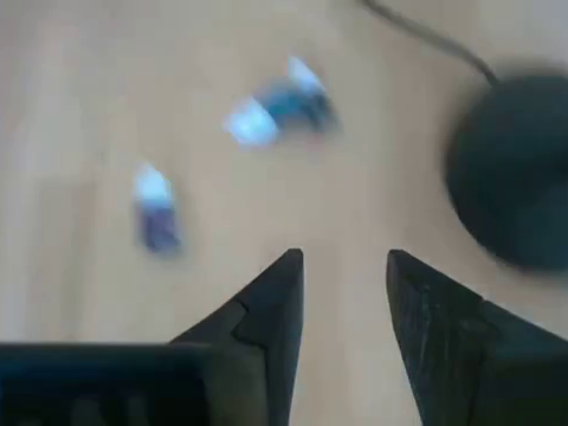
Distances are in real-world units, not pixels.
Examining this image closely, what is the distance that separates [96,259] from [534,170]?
264 mm

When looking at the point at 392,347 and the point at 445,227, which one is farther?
the point at 445,227

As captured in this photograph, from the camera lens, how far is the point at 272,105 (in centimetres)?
23.9

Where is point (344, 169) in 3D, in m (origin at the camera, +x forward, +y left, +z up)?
(0.249, -0.040, 0.028)

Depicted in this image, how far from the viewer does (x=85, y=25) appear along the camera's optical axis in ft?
0.860

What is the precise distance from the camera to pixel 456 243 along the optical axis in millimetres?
241

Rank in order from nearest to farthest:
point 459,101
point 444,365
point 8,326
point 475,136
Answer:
point 444,365, point 8,326, point 475,136, point 459,101

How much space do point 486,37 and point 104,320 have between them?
1.104ft

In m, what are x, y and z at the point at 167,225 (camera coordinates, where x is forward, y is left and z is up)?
(0.218, 0.064, -0.007)

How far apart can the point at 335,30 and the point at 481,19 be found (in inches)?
4.98

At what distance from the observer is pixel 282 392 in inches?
3.47

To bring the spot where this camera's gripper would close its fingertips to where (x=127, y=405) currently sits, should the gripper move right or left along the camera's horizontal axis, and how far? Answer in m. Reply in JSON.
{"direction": "left", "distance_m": 0.032}

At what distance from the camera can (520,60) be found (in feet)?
0.971

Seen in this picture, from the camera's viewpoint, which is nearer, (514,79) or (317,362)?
(317,362)

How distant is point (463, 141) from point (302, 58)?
0.406 feet

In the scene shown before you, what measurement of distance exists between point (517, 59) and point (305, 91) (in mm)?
186

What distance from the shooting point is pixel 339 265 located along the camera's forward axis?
228 millimetres

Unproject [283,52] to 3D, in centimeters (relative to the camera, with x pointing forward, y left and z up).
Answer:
(27.2, 0.0, 11.3)

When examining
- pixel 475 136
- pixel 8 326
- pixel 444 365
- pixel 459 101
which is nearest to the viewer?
pixel 444 365

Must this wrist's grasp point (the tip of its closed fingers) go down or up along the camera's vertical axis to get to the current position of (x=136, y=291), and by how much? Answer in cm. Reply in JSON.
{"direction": "down", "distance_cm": 2.4}

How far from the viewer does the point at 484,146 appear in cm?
23.5

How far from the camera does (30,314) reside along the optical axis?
20.4cm

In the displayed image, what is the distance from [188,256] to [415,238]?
0.452 feet

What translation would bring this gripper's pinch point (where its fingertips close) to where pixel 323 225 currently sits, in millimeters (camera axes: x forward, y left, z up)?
(127, -8, 11)

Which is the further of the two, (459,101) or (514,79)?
(459,101)

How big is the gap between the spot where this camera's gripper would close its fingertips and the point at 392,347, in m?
0.131

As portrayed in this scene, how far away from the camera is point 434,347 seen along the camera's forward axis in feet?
0.237
